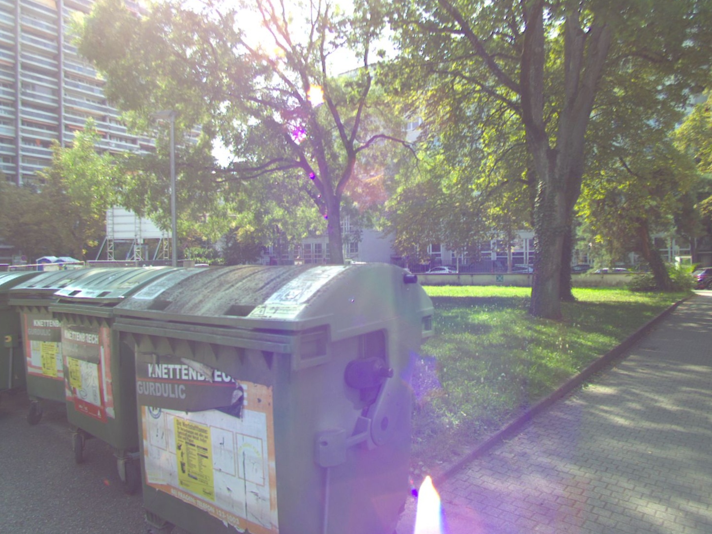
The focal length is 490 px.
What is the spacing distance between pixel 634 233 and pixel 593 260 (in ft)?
7.37

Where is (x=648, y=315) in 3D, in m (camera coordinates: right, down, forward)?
(6.79, 1.08, 11.74)

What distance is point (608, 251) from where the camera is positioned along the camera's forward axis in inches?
879

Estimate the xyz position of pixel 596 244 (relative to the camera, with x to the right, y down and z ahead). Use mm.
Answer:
(10572, -972, 22109)

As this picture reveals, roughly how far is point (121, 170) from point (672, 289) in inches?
873

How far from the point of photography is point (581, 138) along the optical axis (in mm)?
11055

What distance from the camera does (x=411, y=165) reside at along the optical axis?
22625 millimetres

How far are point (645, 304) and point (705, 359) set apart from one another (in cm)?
814

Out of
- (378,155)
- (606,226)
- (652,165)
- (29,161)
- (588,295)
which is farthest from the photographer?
(29,161)

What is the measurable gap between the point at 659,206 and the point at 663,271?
3896 mm

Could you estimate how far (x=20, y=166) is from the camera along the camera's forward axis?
71.5 m

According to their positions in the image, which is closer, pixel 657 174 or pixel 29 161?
pixel 657 174

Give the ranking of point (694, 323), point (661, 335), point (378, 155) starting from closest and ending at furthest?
point (661, 335) → point (694, 323) → point (378, 155)

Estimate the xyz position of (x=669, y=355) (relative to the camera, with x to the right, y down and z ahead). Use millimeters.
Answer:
(4888, 1342, 7910)

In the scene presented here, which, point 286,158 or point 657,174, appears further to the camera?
point 657,174

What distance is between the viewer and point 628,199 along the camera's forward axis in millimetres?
22046

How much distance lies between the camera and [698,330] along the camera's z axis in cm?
1037

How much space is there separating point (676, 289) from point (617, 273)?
18.2 feet

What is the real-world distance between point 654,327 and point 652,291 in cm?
1081

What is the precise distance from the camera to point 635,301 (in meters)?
15.8

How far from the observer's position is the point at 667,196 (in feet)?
63.2

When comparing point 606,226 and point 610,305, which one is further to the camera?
point 606,226

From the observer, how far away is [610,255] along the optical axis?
909 inches
